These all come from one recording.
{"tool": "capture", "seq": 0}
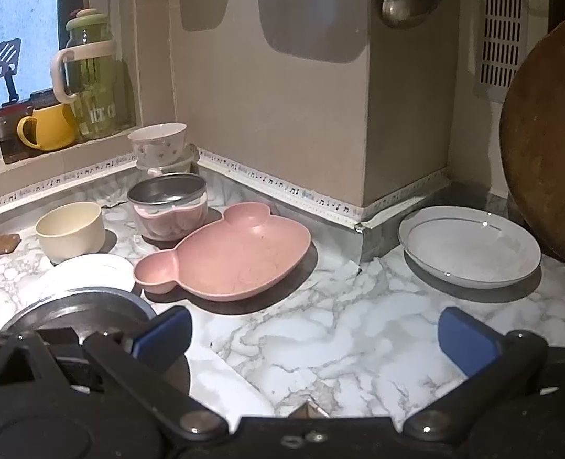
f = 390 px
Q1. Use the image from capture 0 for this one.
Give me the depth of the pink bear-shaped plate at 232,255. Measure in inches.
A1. 20.7

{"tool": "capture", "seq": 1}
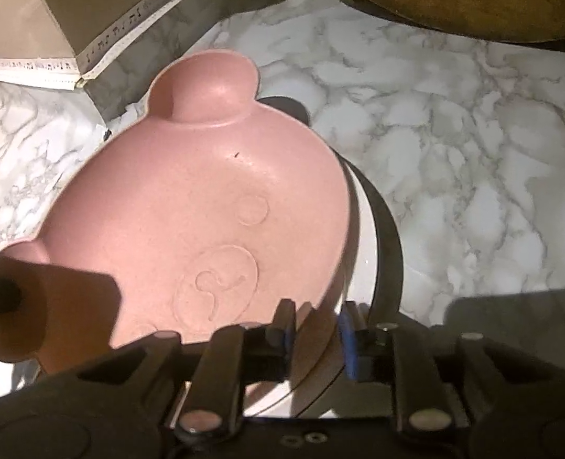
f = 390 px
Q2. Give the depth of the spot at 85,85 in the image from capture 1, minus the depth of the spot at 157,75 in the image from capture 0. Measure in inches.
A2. -16.6

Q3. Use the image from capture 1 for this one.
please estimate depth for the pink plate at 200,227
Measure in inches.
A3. 8.3

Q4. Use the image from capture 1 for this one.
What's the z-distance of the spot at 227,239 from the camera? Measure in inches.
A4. 8.1

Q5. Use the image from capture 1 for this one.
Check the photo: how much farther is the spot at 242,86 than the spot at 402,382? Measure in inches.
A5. 6.4

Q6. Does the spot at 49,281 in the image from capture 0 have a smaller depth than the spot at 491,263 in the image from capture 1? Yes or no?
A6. no

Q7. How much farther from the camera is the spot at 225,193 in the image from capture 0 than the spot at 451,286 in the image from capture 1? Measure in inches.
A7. 19.0

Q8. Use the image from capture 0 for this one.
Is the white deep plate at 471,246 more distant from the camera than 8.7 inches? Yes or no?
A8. yes

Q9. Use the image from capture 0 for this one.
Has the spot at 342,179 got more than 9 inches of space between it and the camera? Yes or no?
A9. yes

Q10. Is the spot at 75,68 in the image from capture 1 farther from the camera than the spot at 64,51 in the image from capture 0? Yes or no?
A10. no

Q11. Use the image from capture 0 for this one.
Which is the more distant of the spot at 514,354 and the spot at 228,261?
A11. spot at 228,261

